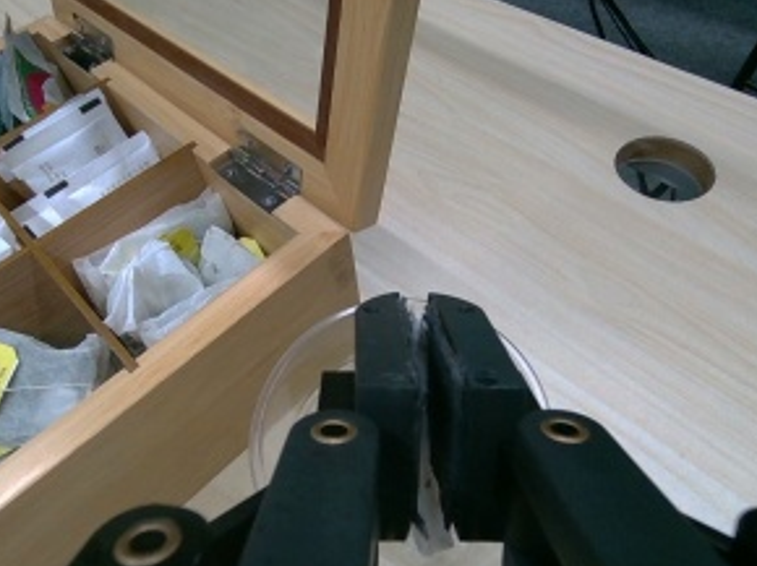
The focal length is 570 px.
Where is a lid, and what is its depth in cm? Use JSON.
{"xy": [278, 63], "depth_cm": 38.1}
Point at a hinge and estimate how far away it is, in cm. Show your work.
Location: (262, 176)
Opposite edges: (248, 194), (277, 154)
Size in pixels = sqrt((277 - 248)^2 + (194 - 154)^2) = 49 px
Real size ≈ 1.8 cm
Distance = focal length * real size / size in pixels = 570 * 1.8 / 49 = 20.9 cm
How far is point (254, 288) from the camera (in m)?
0.182
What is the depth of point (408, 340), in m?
0.098
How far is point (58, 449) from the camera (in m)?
0.156
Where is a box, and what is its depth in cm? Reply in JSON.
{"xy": [152, 436], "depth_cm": 18.0}
